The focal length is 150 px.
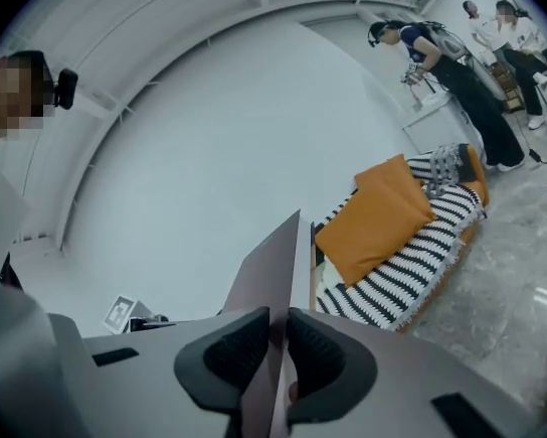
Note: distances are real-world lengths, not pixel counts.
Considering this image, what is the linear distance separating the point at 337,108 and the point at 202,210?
1.392m

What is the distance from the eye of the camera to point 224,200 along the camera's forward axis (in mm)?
1110

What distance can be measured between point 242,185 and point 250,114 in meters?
0.591

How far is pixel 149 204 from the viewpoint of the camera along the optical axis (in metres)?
1.106

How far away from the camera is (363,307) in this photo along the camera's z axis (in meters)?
0.547

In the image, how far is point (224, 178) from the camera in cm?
110.5

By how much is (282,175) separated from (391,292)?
97.7cm

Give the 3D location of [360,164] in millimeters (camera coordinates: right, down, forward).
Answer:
(699, -451, 1102)

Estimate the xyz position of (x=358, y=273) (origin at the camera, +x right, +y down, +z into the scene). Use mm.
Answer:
(428, 269, 671)

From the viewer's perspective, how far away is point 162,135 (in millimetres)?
1089

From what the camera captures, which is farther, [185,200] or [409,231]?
[185,200]

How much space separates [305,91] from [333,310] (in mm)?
1619

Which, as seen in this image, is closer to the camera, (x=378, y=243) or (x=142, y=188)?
(x=378, y=243)

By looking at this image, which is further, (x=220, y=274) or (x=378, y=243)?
(x=220, y=274)

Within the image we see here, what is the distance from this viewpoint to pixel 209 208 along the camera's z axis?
3.647 feet

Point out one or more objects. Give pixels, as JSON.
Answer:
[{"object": "cover", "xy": [261, 301]}]

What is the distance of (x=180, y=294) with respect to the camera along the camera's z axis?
1.132 m

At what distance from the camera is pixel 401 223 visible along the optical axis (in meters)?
0.593
